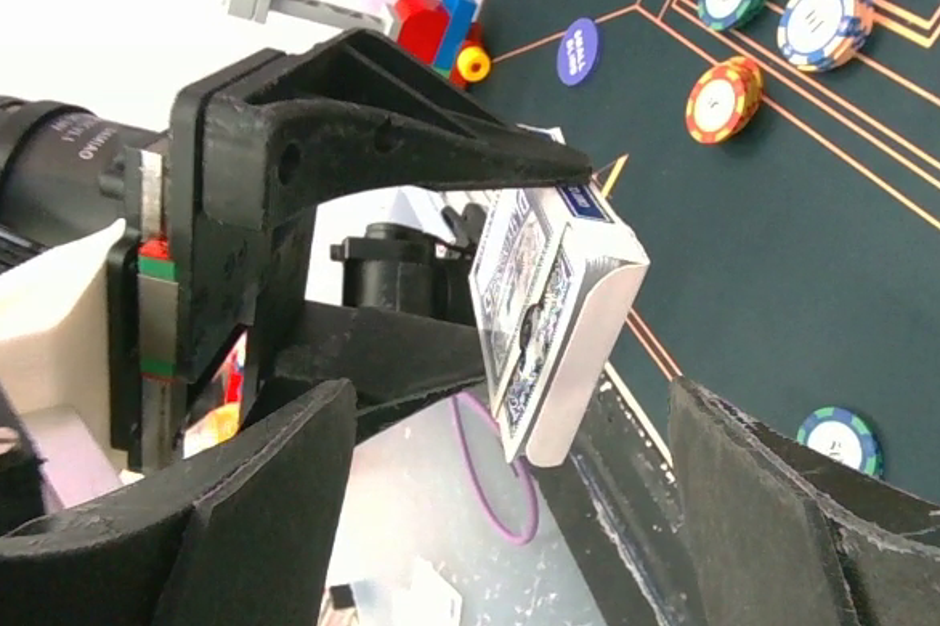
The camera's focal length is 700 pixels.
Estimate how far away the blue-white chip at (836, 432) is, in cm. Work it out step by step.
Physical span: about 3.6 cm
Edges: (807, 418), (881, 454)
Span in pixels = sqrt((881 - 807)^2 + (454 - 418)^2) = 82 px
Distance = focal length * physical span / span in pixels = 700 * 3.6 / 82 = 30.7 cm
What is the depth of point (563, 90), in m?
0.52
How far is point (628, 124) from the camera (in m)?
0.46
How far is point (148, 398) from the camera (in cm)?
15.0
